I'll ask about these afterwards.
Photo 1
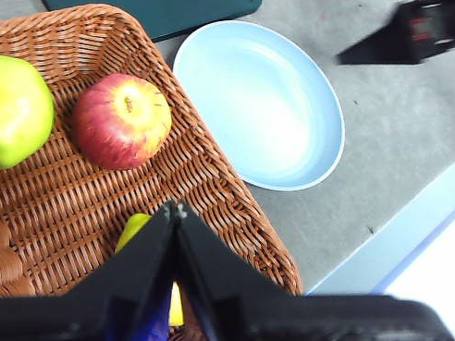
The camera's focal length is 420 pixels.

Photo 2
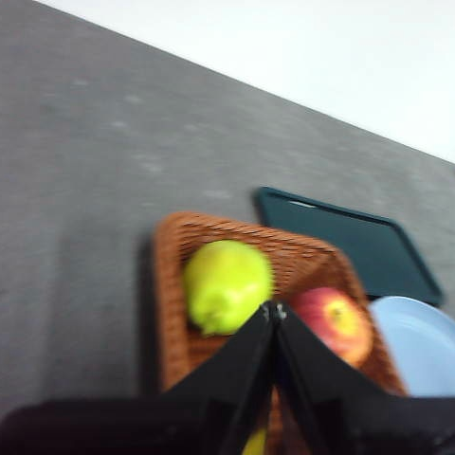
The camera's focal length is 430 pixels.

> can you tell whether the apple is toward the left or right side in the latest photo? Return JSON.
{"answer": "right"}
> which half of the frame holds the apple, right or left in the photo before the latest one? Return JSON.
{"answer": "left"}
